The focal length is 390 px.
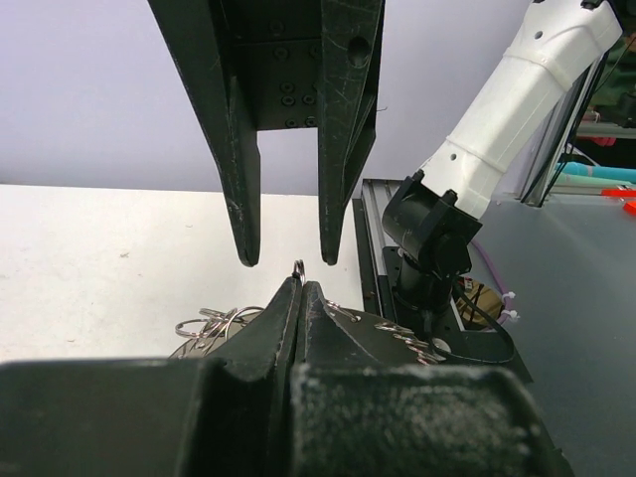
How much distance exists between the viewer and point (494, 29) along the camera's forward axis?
1.847 ft

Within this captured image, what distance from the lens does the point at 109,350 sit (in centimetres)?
39.8

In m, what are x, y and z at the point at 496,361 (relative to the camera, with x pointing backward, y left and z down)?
(-0.401, -0.186, 0.122)

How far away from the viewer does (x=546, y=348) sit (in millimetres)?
421

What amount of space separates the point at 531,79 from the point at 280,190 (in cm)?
47.2

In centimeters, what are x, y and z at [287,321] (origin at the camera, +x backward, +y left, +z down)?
(-10.1, 0.7, 2.0)

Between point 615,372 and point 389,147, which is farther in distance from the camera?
point 389,147

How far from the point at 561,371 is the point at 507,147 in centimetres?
23.7

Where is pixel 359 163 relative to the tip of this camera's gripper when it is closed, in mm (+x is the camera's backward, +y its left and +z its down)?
(-34, -25, -54)

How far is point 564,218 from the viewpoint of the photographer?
648 millimetres

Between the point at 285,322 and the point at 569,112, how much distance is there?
66.1cm

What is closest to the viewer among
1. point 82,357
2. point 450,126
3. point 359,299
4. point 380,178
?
point 82,357

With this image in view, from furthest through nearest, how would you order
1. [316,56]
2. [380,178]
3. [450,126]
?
[380,178], [450,126], [316,56]

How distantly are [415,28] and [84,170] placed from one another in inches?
23.92

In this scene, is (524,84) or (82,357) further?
(82,357)

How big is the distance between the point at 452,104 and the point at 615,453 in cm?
50.3

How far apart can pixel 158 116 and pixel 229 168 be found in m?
0.576

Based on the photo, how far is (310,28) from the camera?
153mm

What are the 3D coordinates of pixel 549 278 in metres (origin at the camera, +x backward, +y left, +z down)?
(-0.518, -0.312, 0.048)

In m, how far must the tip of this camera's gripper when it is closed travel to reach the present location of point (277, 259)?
0.383

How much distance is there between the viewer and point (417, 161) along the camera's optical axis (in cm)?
68.8

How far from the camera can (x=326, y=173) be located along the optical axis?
147mm

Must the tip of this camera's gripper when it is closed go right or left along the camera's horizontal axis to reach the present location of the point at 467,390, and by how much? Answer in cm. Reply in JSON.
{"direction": "right", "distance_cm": 1.7}

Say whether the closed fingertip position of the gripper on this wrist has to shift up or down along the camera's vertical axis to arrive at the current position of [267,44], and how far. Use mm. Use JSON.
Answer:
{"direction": "up", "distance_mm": 97}

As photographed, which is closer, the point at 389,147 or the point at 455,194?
the point at 455,194

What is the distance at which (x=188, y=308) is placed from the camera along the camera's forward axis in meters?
0.450

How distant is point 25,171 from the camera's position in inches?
27.68
